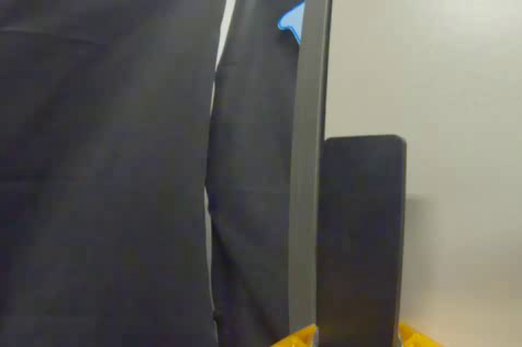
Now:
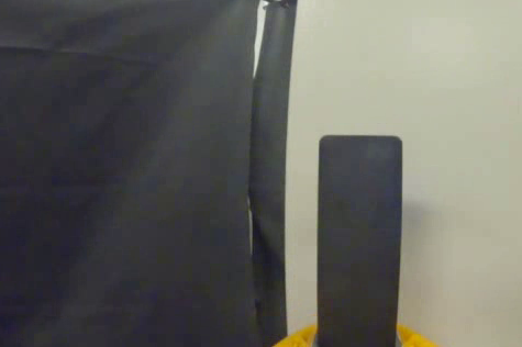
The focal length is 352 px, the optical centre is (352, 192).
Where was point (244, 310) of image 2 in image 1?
[203, 320]
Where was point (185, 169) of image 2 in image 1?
[136, 161]
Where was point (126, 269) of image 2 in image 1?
[73, 274]
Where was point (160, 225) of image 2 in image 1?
[109, 224]
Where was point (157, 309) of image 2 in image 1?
[108, 319]
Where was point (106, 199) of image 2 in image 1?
[49, 195]
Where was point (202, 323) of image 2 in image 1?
[158, 334]
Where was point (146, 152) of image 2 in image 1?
[94, 141]
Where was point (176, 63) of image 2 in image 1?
[132, 43]
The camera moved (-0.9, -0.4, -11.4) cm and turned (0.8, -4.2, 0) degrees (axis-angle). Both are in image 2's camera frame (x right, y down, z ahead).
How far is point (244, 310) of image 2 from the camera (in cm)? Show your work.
Match in image 1: (203, 320)
Lens distortion: too large to triangulate
Estimated depth ≈ 96.1 cm
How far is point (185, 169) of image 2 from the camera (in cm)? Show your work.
Match in image 1: (136, 161)
Lens distortion: too large to triangulate
Estimated depth ≈ 88.0 cm
